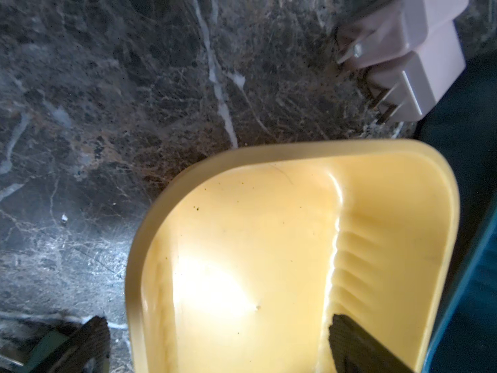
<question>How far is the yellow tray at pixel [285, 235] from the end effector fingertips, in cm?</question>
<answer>9.1 centimeters</answer>
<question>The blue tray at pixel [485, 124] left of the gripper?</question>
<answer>no</answer>
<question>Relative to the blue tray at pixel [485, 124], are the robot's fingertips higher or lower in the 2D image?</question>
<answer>lower</answer>
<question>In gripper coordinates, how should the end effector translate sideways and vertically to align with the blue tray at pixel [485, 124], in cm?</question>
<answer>16.0 centimeters to the right, 6.4 centimeters up</answer>
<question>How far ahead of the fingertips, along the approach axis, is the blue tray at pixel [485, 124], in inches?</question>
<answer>3.0 inches</answer>
